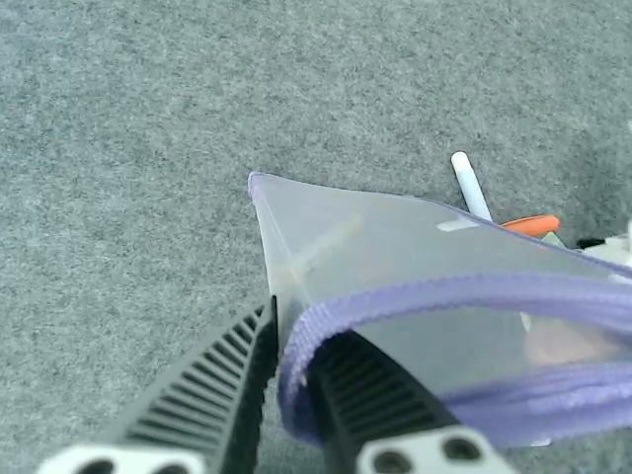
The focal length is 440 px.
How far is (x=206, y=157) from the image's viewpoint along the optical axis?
0.299 metres

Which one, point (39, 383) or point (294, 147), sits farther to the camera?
point (294, 147)

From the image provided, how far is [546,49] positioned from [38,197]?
39.5 cm

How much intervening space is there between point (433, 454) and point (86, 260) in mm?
254

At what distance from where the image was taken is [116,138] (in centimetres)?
29.2

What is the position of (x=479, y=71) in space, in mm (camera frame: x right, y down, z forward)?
(130, -130, 352)

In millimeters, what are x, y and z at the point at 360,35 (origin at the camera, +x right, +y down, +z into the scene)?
(36, -155, 342)

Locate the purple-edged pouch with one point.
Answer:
[395,257]

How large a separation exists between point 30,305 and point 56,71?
0.506 ft

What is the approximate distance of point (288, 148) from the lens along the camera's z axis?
310mm

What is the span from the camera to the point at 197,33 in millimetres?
320

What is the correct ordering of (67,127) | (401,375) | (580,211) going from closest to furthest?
(401,375), (67,127), (580,211)

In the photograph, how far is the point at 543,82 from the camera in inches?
14.15

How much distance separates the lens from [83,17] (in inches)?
12.18

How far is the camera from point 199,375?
98 millimetres

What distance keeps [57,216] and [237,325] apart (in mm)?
209

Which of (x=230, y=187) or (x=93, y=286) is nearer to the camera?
(x=93, y=286)

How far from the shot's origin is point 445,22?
358 millimetres
